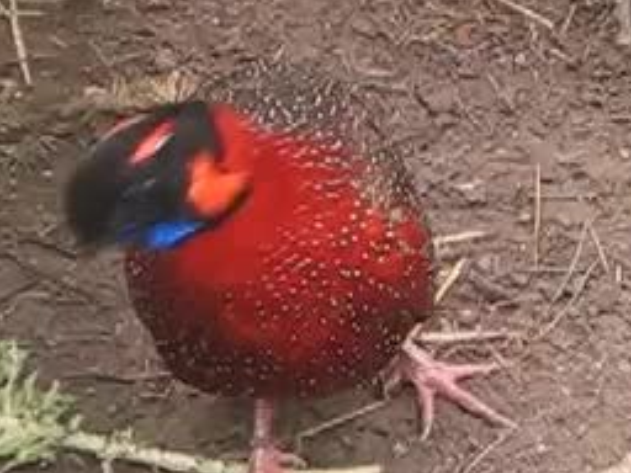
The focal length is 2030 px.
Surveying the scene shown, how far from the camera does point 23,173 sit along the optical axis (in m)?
2.70

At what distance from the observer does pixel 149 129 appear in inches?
74.9

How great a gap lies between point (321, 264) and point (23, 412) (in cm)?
57

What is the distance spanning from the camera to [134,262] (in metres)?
2.16

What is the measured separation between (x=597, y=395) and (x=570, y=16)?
63cm

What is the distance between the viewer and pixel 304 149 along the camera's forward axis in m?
2.09

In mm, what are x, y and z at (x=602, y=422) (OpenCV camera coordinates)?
(351, 228, 2465)

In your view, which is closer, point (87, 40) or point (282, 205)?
point (282, 205)

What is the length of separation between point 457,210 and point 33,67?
1.99ft

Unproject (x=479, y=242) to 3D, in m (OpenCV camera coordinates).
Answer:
(0.21, 0.01, 2.66)

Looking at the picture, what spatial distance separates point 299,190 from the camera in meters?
2.05

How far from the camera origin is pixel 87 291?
2.58m

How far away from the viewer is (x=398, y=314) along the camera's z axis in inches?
85.8

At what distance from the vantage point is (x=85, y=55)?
2.80m

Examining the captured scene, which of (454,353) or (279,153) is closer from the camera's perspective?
(279,153)

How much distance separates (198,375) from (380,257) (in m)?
0.24

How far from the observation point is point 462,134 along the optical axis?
9.04 feet

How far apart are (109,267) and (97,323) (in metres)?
0.08

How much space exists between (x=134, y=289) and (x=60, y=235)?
0.44 meters

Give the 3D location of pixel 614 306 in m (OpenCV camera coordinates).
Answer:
(0.38, 0.09, 2.57)

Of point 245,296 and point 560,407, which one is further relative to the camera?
point 560,407
